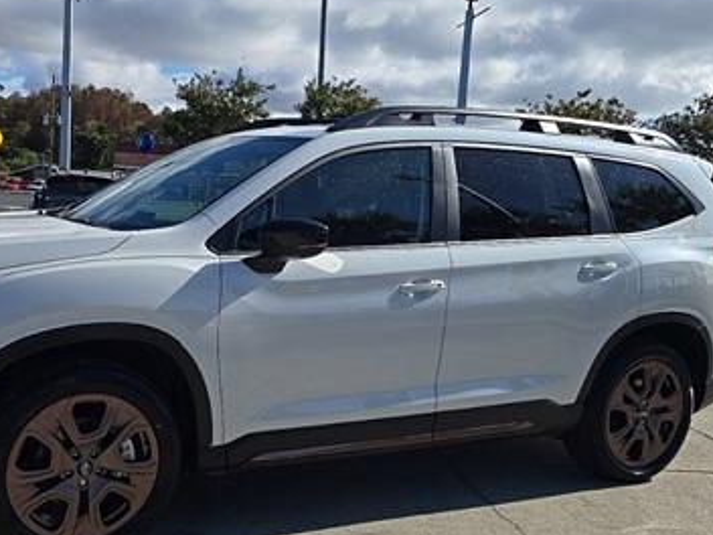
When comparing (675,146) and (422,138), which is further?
(675,146)

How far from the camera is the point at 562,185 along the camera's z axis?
5.09m

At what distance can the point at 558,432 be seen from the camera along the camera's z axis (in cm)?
509

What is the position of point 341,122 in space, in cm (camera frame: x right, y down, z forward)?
(-8, -69, 471)

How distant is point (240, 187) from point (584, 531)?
228 centimetres

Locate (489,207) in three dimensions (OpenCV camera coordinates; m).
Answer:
(0.63, -0.28, 4.75)

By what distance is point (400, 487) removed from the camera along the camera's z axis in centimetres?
505

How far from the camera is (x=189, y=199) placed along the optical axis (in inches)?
167

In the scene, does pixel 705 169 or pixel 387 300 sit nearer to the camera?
pixel 387 300

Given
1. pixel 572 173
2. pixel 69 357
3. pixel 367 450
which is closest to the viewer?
pixel 69 357

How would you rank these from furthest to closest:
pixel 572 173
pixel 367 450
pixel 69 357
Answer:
pixel 572 173, pixel 367 450, pixel 69 357

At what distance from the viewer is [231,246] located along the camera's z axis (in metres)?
3.96

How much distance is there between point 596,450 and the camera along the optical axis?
5.23m

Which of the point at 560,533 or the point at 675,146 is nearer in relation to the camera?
the point at 560,533

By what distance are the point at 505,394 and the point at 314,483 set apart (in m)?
1.10

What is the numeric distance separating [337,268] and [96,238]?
1.03m

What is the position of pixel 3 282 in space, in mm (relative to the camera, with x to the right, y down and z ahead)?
(-1312, 54, 3493)

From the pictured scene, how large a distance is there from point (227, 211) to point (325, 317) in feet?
1.98

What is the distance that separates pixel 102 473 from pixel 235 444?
574 millimetres

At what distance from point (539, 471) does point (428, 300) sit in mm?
1689

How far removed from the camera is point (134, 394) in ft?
12.3

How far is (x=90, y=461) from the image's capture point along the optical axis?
370 cm

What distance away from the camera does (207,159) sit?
4674mm
